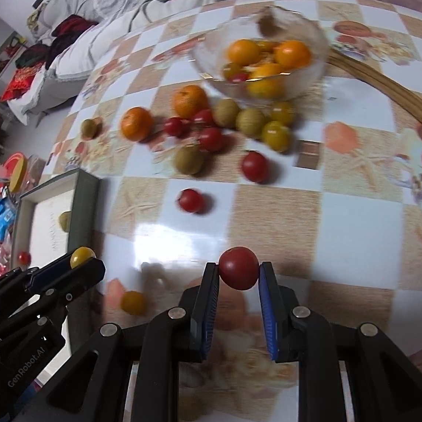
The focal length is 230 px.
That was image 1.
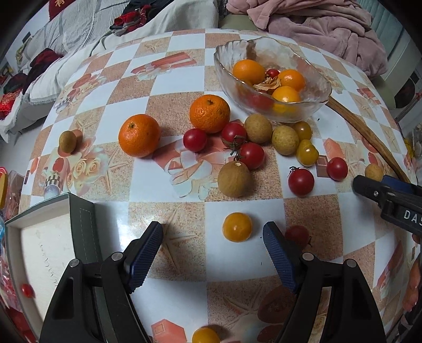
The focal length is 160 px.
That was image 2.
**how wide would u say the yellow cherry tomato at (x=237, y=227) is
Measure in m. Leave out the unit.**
0.021

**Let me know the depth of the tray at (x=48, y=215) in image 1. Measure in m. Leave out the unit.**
0.252

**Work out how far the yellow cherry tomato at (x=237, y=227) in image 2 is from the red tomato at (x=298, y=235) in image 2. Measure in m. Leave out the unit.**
0.048

